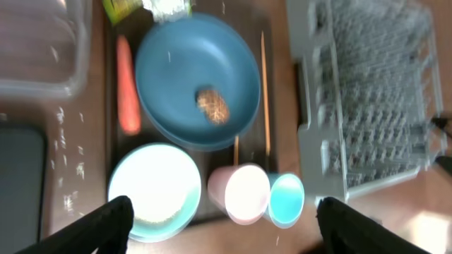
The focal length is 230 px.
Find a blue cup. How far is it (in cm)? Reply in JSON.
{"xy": [283, 212], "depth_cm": 37.9}
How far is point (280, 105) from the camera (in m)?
0.486
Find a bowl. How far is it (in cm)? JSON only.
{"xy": [156, 177], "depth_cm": 32.8}
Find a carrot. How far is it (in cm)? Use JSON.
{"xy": [128, 98], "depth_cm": 30.9}
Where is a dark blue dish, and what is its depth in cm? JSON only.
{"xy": [195, 57], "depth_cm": 38.8}
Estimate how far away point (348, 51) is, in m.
0.587
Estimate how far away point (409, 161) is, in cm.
68.6
